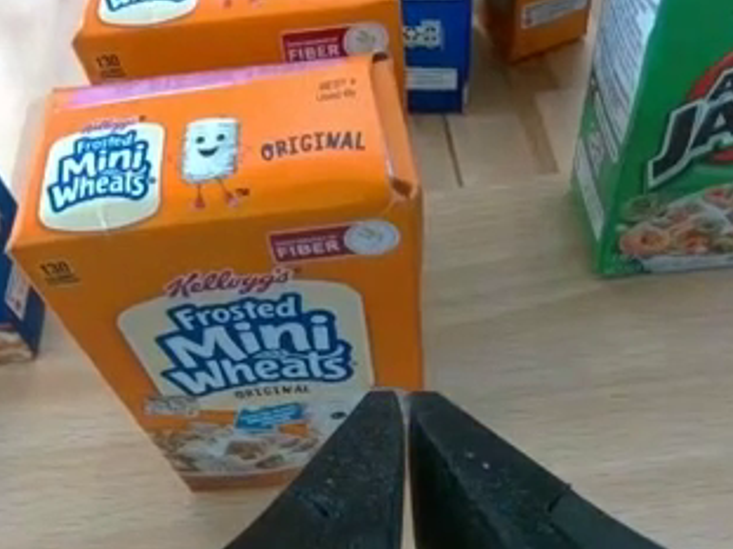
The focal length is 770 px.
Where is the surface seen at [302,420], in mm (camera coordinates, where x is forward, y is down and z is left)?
(193, 37, 16)

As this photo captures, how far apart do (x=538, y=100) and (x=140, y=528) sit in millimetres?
270

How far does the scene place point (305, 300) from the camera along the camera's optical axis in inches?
5.96

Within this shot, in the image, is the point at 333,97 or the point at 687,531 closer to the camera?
the point at 333,97

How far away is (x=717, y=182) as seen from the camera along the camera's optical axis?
0.734 ft

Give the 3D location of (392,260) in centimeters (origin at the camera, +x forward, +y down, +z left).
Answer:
(14.5, -0.3, -0.5)

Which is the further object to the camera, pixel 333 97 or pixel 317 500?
pixel 333 97

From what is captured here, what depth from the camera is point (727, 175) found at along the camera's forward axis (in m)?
0.222

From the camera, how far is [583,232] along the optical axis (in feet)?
0.888

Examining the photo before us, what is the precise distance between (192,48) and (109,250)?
57mm

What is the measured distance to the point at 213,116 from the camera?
13.9 cm

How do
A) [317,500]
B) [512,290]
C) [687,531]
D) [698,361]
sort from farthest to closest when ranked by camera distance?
[512,290]
[698,361]
[687,531]
[317,500]

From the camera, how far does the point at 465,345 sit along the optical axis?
0.823 ft

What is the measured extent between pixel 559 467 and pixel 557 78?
0.226 m

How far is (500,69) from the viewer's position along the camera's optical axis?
1.289 feet

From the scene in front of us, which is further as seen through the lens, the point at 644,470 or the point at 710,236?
the point at 710,236

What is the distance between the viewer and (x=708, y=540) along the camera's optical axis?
20.9 cm

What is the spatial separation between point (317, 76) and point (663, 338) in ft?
0.519

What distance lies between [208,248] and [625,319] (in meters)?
0.162

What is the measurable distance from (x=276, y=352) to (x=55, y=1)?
0.389 meters

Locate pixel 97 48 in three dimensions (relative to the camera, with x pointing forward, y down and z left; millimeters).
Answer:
(166, -50, 59)

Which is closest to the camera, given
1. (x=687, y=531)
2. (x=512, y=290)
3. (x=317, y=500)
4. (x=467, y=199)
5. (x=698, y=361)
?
(x=317, y=500)

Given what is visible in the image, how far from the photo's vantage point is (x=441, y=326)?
256 millimetres
